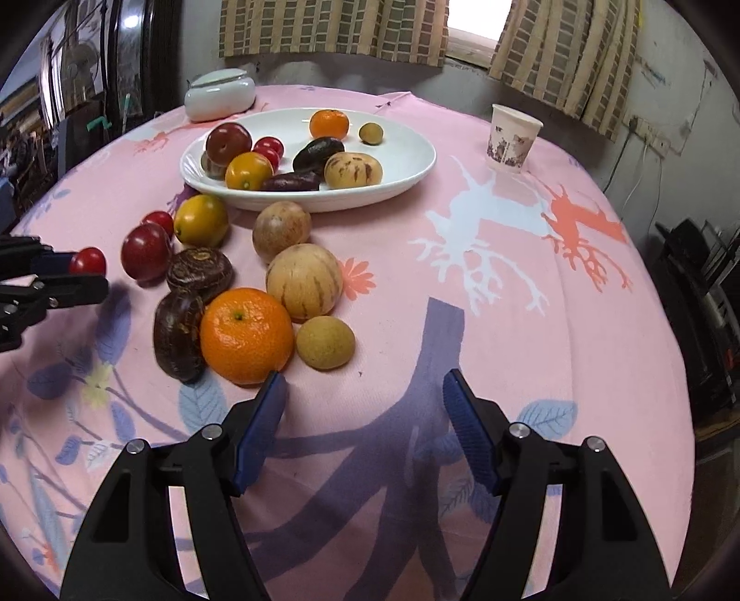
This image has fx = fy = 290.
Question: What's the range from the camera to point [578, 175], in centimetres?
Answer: Its depth is about 37.4 cm.

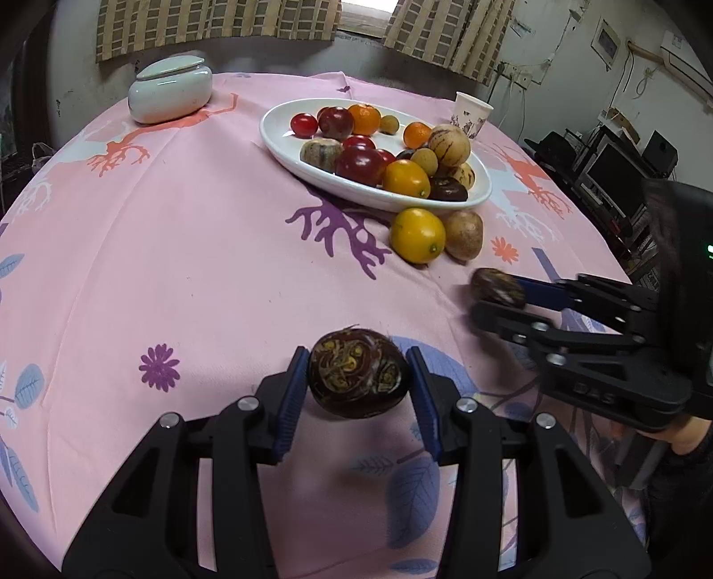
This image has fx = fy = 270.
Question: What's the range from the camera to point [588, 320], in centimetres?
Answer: Its depth is about 21.5 cm.

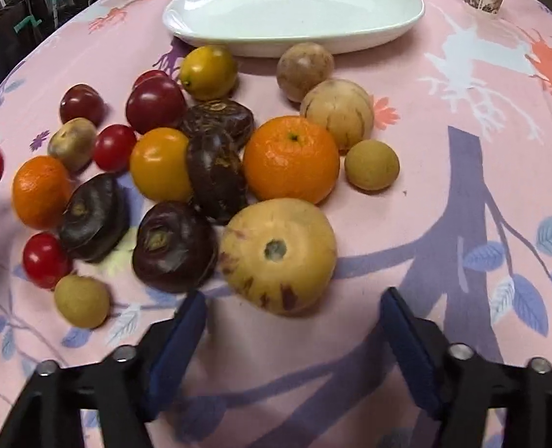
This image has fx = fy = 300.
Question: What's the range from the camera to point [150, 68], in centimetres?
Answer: Its depth is about 23.2 cm.

